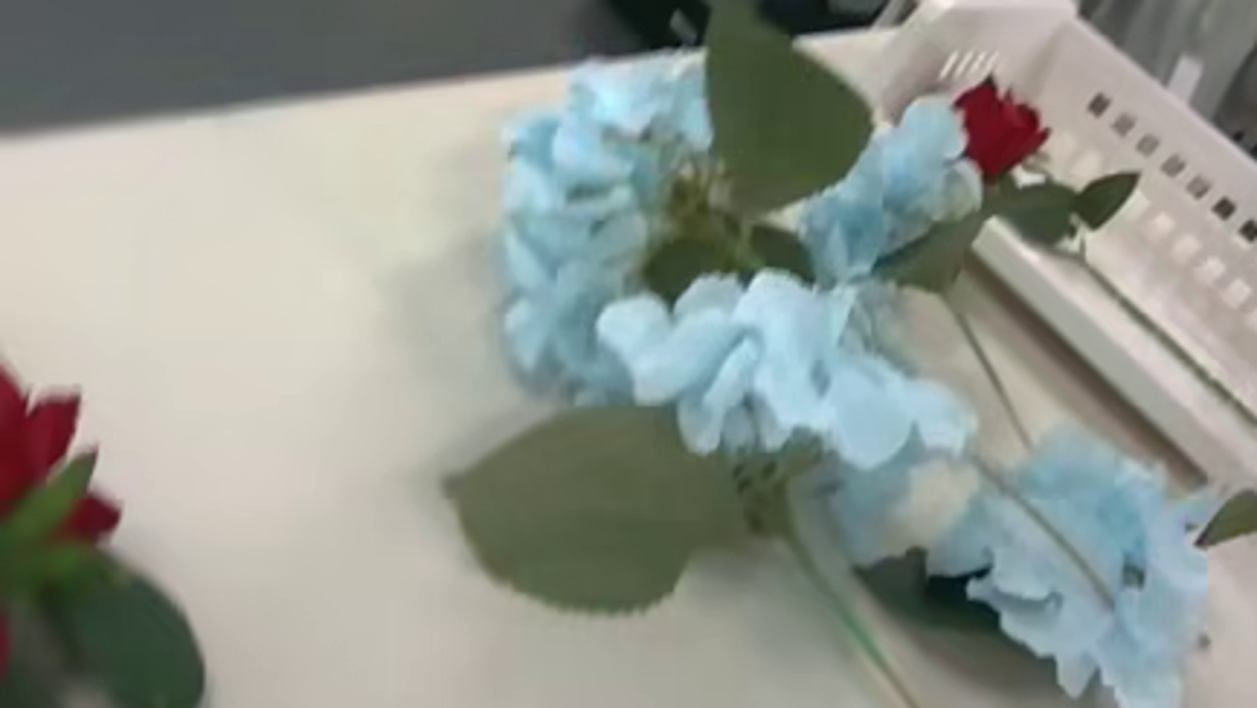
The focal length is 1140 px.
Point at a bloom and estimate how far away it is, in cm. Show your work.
Location: (1124, 578)
Edges: (968, 507), (1200, 627)
Size in the image = √((1200 − 968)² + (627 − 507)²) = 261 px
Actual size ≈ 10.2 cm
Distance = focal length × actual size ÷ size in the image = 1140 × 10.2 ÷ 261 = 44.6 cm
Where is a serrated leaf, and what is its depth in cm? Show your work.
Location: (776, 126)
Edges: (737, 7), (818, 190)
Size in the image = √((818 − 737)² + (190 − 7)²) = 200 px
Actual size ≈ 8.3 cm
Distance = focal length × actual size ÷ size in the image = 1140 × 8.3 ÷ 200 = 47.3 cm
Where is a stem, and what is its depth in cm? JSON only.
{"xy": [840, 604], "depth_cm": 45.0}
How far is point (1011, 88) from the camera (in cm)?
91.3
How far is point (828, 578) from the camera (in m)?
0.460
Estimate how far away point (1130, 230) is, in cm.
89.7
